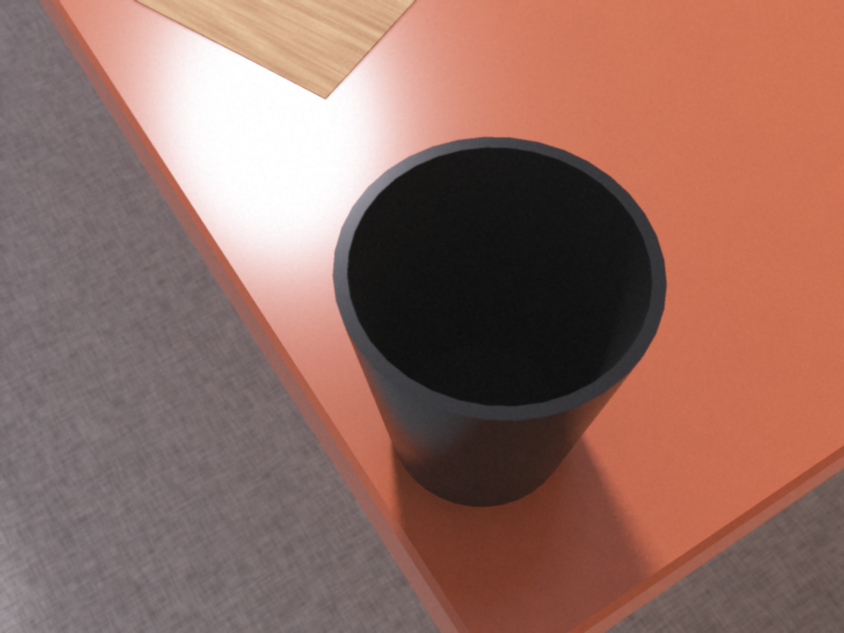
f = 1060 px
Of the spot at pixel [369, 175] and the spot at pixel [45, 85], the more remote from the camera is the spot at pixel [45, 85].
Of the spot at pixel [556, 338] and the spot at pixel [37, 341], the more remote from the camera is the spot at pixel [37, 341].
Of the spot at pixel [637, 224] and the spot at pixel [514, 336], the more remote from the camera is the spot at pixel [514, 336].
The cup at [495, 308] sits 28 cm from the camera.
